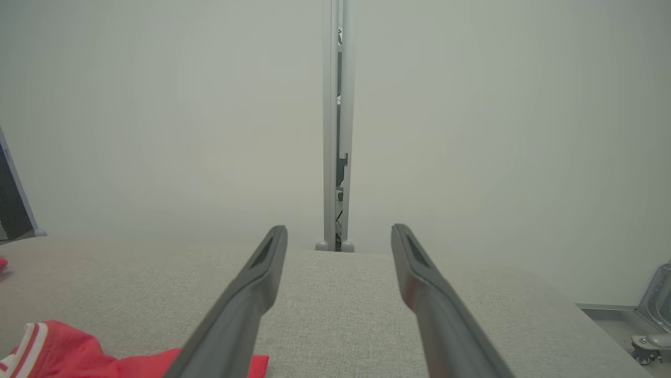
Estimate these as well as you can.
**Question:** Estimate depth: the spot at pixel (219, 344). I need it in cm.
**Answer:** About 6.2 cm.

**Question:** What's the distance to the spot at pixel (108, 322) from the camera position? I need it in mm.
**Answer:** About 281 mm.

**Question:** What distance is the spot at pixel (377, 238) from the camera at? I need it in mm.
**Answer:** About 747 mm.

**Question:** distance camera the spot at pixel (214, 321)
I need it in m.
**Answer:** About 0.067 m.

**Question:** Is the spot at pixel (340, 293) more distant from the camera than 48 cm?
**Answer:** Nope.

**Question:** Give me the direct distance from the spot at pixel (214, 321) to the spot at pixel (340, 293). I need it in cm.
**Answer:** About 29.2 cm.

